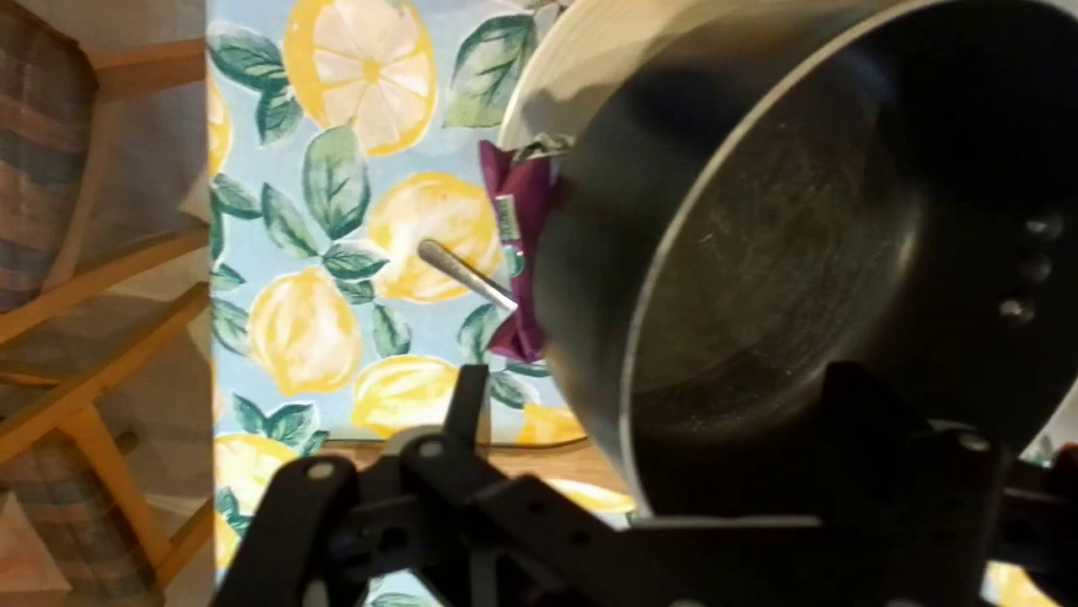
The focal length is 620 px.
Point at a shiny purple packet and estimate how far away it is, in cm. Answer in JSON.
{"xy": [518, 178], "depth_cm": 20.9}
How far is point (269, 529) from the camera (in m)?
0.09
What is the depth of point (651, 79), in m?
0.18
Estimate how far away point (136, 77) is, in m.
0.74
